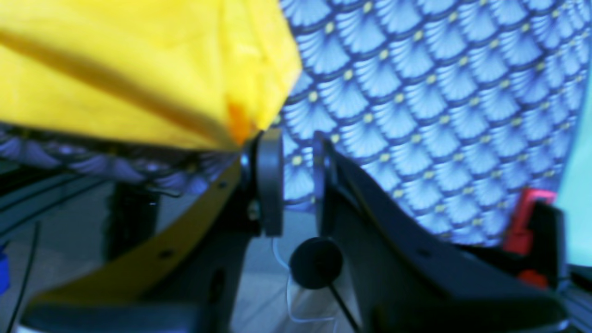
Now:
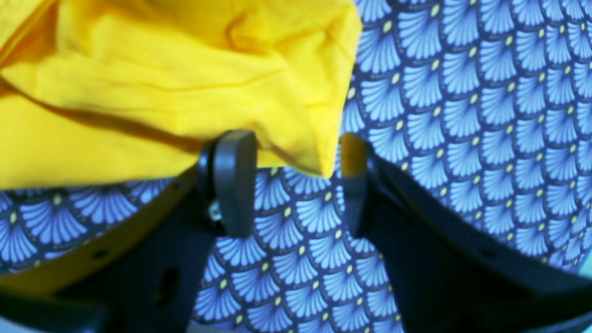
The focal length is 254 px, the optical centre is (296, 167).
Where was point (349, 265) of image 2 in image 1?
[310, 92]
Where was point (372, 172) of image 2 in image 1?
on the gripper
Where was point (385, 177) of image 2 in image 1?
on the gripper
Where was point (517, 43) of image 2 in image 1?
out of view
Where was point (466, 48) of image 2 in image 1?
out of view
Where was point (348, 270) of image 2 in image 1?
[310, 99]
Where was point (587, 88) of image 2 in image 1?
out of view
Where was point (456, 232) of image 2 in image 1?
on the gripper
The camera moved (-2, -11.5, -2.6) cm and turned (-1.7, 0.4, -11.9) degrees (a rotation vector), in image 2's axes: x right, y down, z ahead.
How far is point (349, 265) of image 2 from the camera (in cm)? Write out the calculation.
In image 1: (310, 92)
Lens distortion: small
With the camera's turn undone = (310, 92) rotated by (1.7, -0.4, 11.9) degrees = (324, 88)
Disparity in y = 88 - 265 = -177 px
Pixels from centre = 88 - 167 = -79 px
Depth = (focal length * move down - pixels from centre * move ahead) / disparity = (254 * (-11.5) - (-79) * (-2.6)) / (-177) = (-2921 - 205.4) / (-177) = -3126.4 / (-177) = 17.7 cm
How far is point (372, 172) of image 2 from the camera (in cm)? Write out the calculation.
In image 1: it moves with the camera, so can't triangulate
Estimated depth ≈ 8.6 cm
